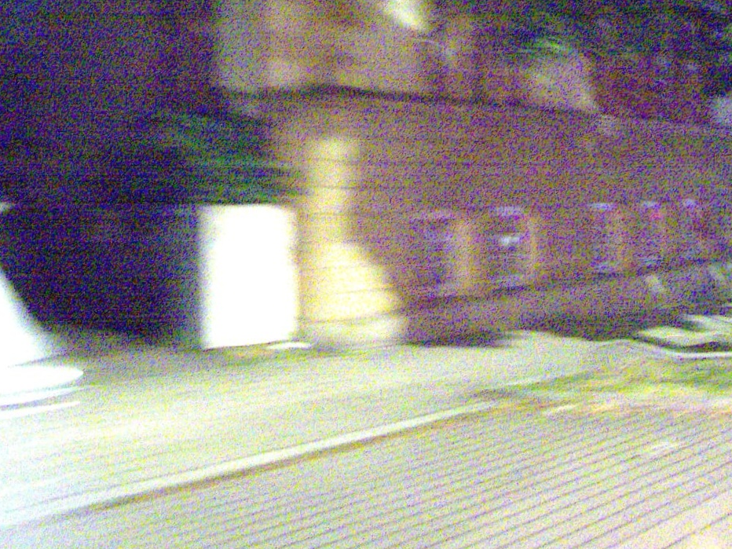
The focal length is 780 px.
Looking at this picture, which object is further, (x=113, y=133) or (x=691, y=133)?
(x=691, y=133)

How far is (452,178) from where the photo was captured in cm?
948

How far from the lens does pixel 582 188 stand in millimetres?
11665

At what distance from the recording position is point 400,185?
29.0ft

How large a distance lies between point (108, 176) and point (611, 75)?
7.79m

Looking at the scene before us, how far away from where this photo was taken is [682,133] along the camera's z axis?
13.8 meters

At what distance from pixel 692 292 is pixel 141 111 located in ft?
31.7

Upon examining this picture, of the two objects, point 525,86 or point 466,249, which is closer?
point 466,249

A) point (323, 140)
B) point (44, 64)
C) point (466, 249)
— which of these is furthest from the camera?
point (44, 64)

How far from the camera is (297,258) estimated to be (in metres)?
8.34

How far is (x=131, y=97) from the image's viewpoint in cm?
1048

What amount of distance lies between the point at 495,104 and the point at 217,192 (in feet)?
13.1

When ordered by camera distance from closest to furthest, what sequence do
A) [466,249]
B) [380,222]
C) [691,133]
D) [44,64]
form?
[380,222] → [466,249] → [44,64] → [691,133]

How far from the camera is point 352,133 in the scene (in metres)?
8.25

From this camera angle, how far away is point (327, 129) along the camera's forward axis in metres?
8.01

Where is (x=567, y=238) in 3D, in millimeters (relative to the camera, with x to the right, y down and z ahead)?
(2759, -507, 11406)

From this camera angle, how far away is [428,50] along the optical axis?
29.4 feet

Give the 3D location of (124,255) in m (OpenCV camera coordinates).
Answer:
(-2.86, -0.20, 8.95)

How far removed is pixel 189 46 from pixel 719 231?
10259 mm

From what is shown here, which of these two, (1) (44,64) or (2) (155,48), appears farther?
(1) (44,64)

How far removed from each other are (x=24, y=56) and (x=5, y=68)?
3.02ft

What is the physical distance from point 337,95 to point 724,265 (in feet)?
32.5

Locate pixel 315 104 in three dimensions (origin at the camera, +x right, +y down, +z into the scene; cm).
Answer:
(-53, -169, 794)
